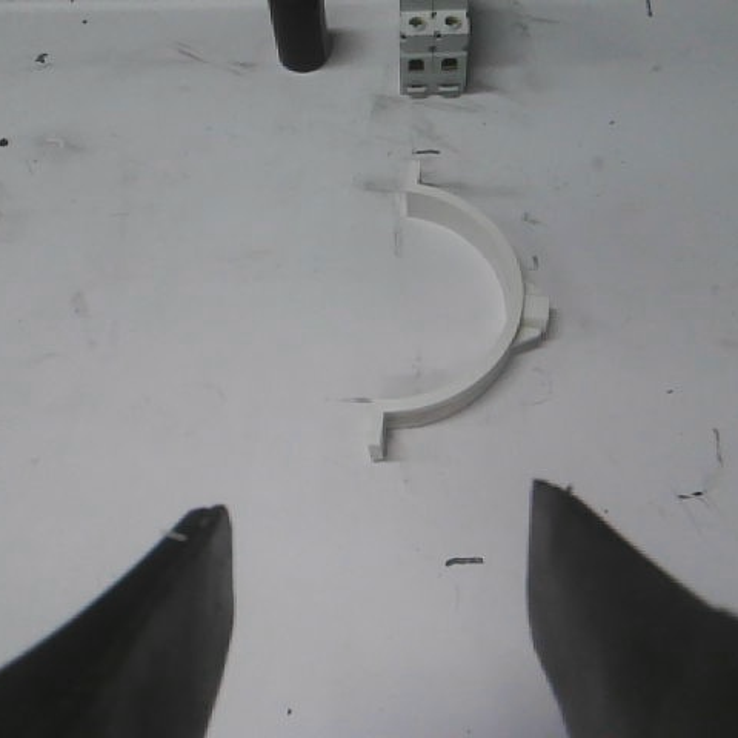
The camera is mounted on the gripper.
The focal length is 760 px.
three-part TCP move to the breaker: Right: 27 millimetres, up: 89 millimetres, forward: 322 millimetres
